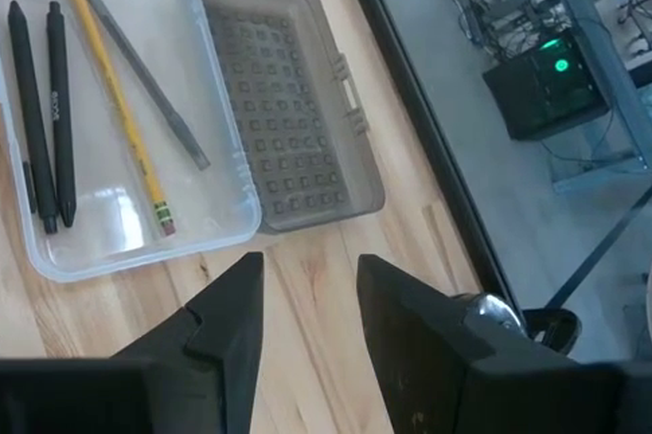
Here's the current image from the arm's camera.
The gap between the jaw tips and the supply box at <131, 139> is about 204 millimetres.
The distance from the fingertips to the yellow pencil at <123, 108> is 214 millimetres.
